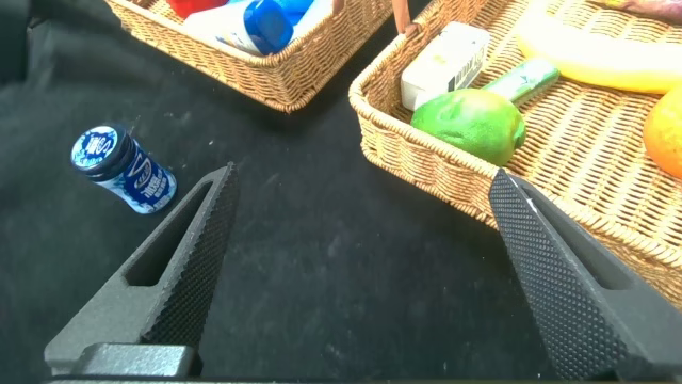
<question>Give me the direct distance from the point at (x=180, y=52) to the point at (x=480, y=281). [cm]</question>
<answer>42.5</answer>
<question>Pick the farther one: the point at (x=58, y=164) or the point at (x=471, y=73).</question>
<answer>point at (x=58, y=164)</answer>
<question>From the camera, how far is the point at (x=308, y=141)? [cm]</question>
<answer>34.1</answer>
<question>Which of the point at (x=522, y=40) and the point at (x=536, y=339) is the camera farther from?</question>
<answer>point at (x=522, y=40)</answer>
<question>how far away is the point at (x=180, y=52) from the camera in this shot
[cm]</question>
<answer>43.1</answer>
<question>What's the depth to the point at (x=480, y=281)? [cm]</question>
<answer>24.4</answer>
